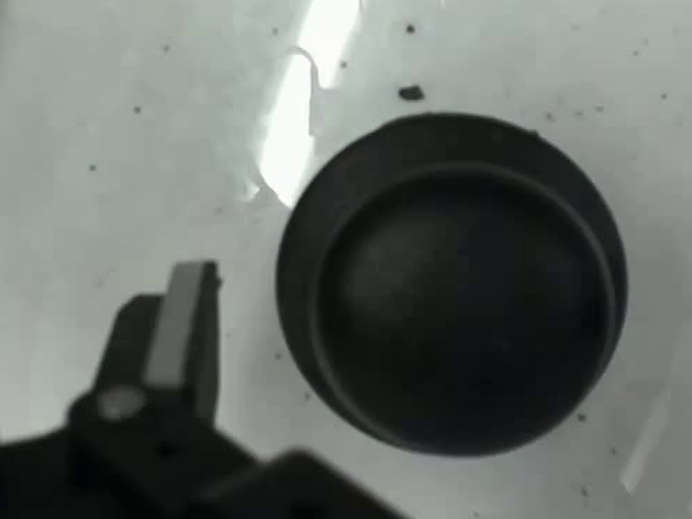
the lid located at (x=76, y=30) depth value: 21.0 centimeters.
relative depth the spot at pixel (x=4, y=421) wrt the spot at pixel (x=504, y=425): 4.8 centimeters.
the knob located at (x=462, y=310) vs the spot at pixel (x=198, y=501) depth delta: 7.8 centimeters.
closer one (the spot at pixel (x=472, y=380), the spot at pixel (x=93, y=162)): The spot at pixel (x=472, y=380).
